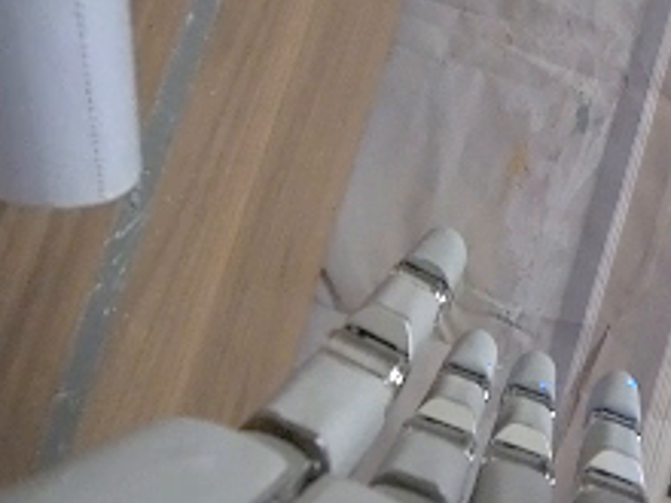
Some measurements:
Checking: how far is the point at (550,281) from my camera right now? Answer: 19.1 in
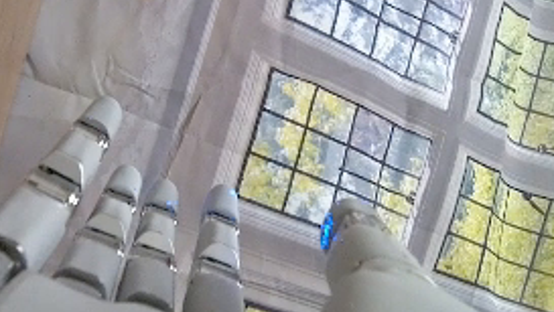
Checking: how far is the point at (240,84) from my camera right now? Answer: 23.1 in
